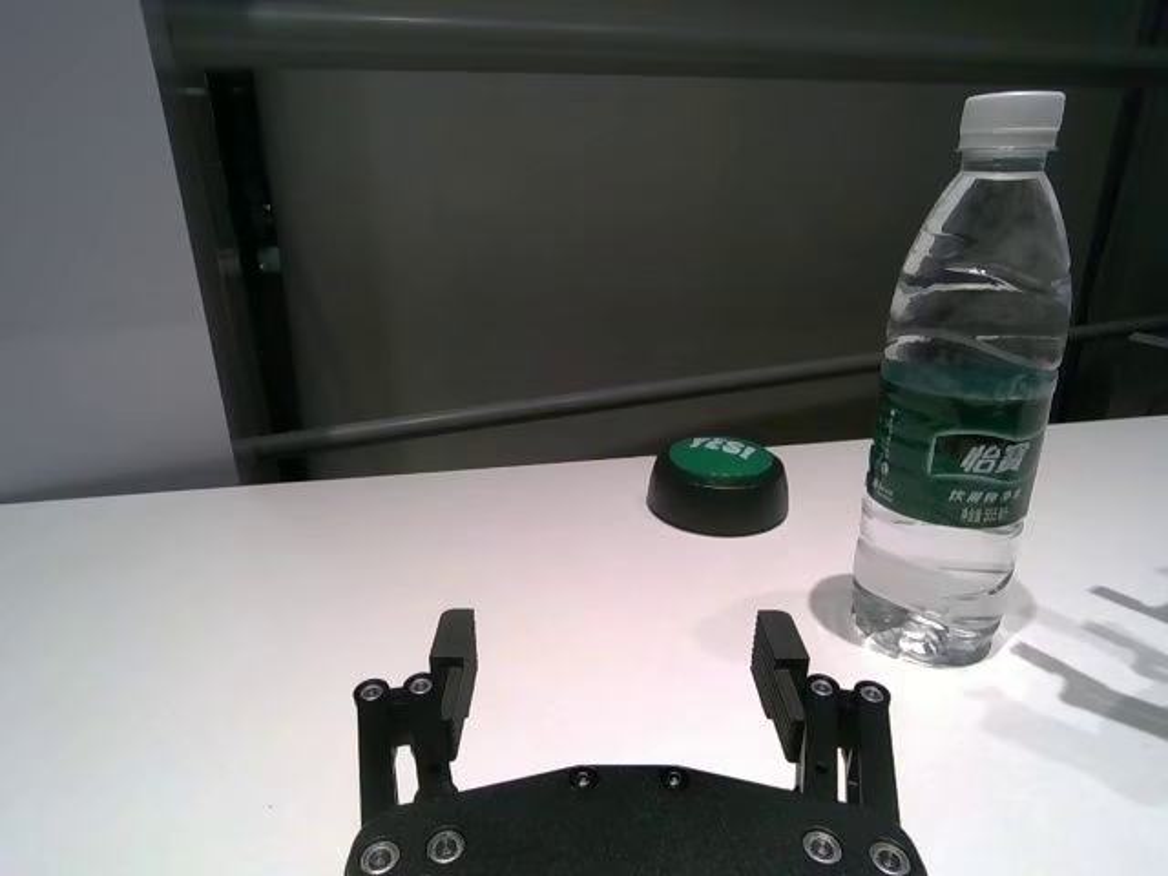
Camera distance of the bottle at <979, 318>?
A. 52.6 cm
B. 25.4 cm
B

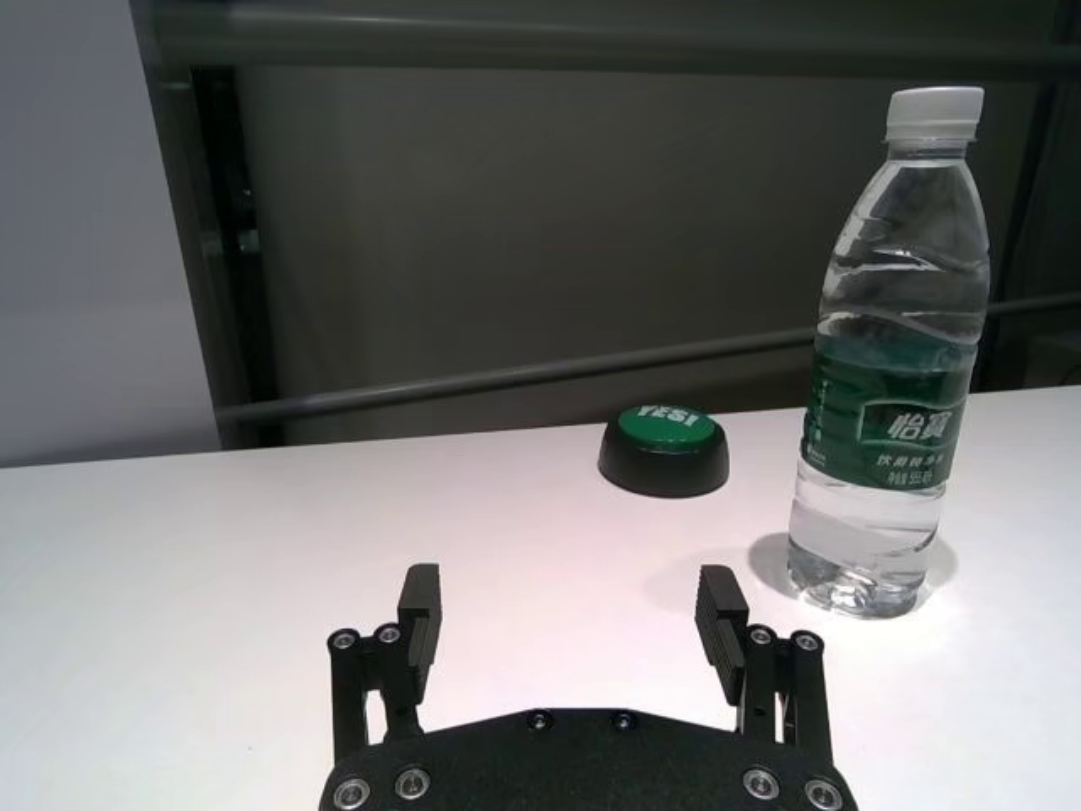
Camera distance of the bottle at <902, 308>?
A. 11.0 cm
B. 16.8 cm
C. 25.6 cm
C

